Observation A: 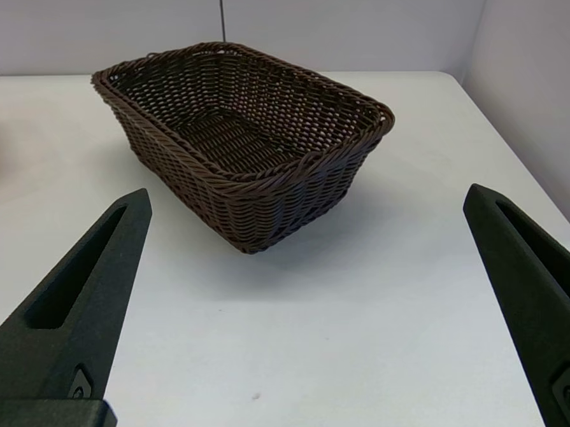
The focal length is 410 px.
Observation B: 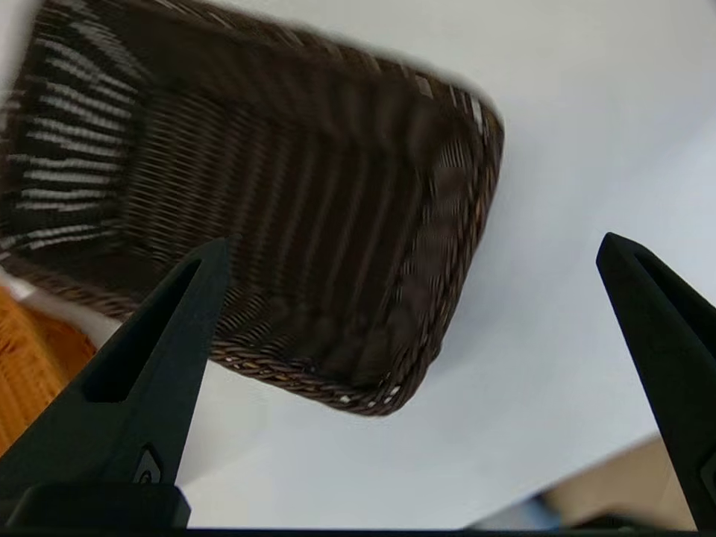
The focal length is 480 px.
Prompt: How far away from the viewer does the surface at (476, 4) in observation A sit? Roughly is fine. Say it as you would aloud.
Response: twenty-five inches

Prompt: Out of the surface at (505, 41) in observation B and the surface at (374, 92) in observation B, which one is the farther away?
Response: the surface at (505, 41) in observation B

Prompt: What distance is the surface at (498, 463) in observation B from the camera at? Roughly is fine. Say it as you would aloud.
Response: sixteen inches

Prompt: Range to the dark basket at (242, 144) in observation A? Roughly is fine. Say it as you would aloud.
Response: twenty inches

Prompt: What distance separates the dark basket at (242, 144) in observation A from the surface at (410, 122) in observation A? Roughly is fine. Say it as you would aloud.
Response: ten inches

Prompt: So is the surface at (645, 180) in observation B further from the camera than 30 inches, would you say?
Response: no

